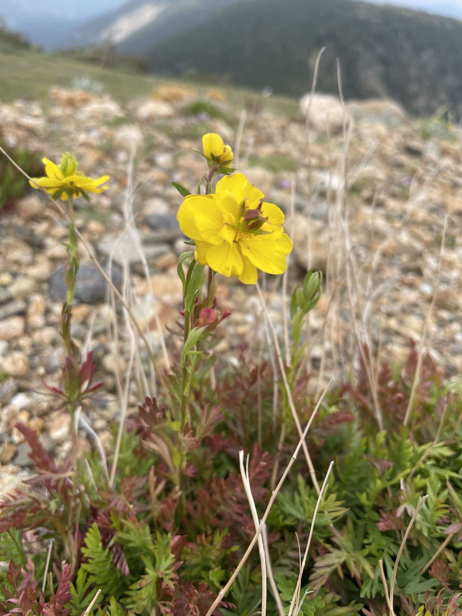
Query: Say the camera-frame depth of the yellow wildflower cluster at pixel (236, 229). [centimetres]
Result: about 14 cm
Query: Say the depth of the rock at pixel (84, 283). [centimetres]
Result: about 36 cm
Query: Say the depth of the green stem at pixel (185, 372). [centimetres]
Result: about 15 cm
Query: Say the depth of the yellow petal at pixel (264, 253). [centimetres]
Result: about 14 cm
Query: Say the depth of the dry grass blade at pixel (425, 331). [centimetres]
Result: about 22 cm
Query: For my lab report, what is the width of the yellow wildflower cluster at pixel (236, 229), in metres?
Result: about 0.03 m
